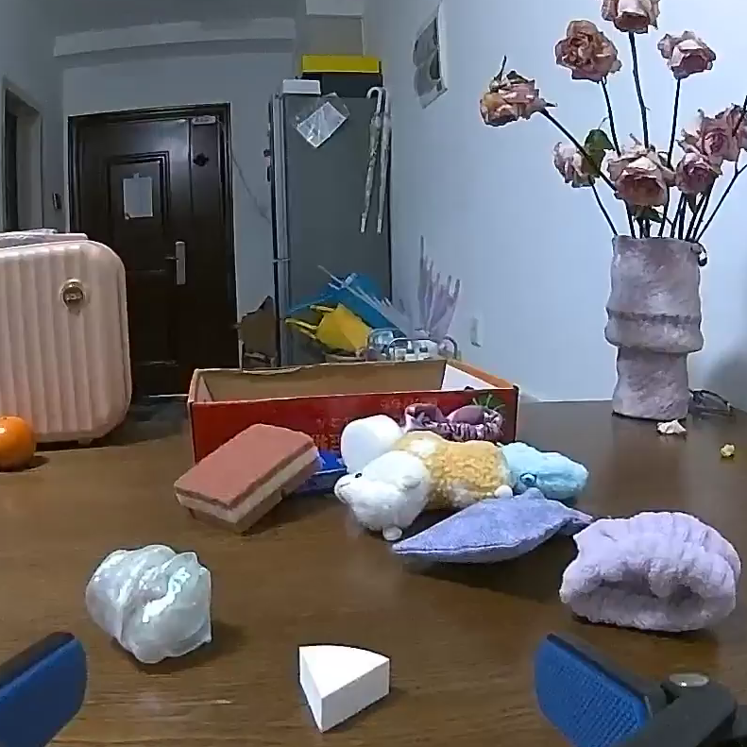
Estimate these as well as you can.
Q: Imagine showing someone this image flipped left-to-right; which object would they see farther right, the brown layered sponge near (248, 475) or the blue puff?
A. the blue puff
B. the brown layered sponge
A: B. the brown layered sponge
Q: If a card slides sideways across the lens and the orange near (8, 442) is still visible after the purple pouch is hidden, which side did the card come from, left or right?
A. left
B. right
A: B. right
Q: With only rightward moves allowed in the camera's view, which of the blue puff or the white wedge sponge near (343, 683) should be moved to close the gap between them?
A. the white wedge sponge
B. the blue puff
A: A. the white wedge sponge
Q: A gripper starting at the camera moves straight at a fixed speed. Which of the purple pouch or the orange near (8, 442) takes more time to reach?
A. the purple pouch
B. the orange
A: B. the orange
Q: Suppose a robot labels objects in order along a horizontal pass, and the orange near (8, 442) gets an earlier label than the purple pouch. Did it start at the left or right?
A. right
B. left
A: B. left
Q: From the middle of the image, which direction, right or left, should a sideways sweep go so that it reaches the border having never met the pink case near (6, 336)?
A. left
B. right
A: B. right
